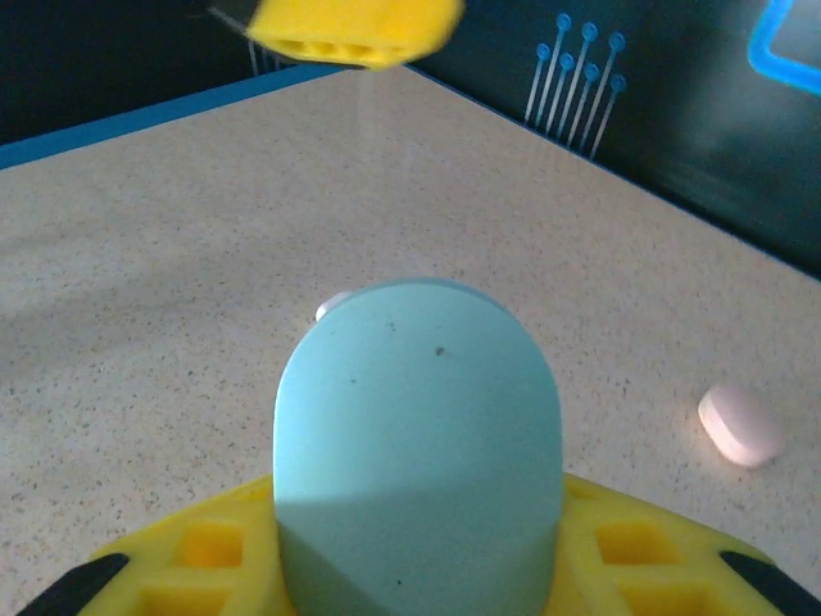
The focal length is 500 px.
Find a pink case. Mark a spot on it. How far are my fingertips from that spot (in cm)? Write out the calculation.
Where the fingertips would meet: at (419, 499), depth ~ 9.3 cm
Pink case: at (742, 424), depth ~ 34.2 cm
Forward = object depth - fingertip depth = 34.2 - 9.3 = 24.9 cm
Right of the fingertips ~ 22.5 cm
Down from the fingertips ~ 4.2 cm
Straight-line distance = sqrt(forward**2 + right**2 + down**2) = sqrt(24.9**2 + 22.5**2 + 4.2**2) = 33.8 cm
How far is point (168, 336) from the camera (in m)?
0.399
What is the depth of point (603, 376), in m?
0.395
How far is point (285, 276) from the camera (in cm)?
45.3
